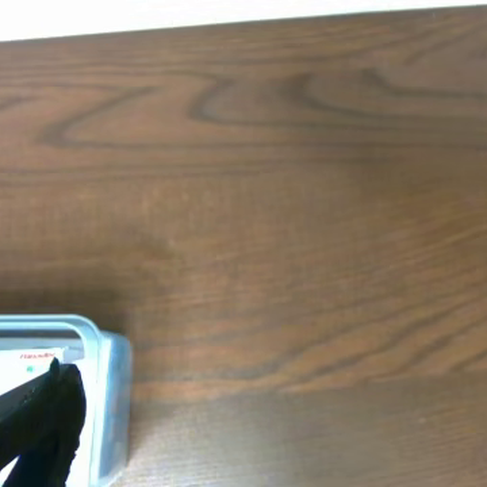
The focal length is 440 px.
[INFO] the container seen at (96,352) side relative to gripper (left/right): left
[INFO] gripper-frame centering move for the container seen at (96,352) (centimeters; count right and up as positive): -15, -13
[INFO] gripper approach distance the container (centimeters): 18
